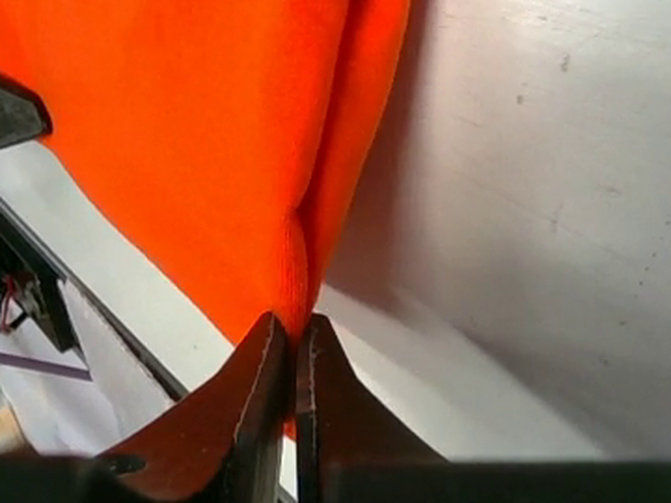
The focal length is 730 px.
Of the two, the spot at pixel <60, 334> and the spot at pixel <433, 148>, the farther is the spot at pixel <60, 334>.
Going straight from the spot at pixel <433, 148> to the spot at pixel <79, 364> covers 416 millimeters.
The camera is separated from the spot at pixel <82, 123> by 240 millimeters.
